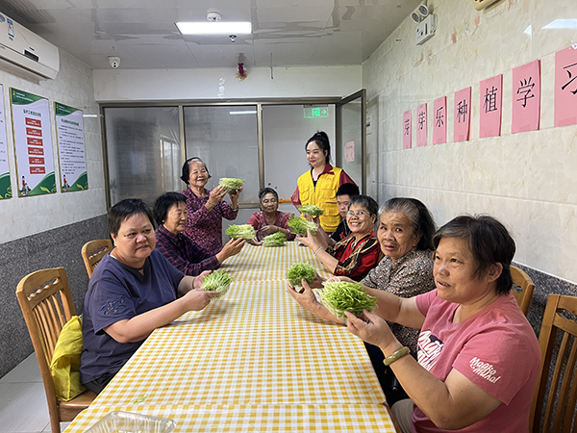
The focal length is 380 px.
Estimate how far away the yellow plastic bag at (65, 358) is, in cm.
169.3
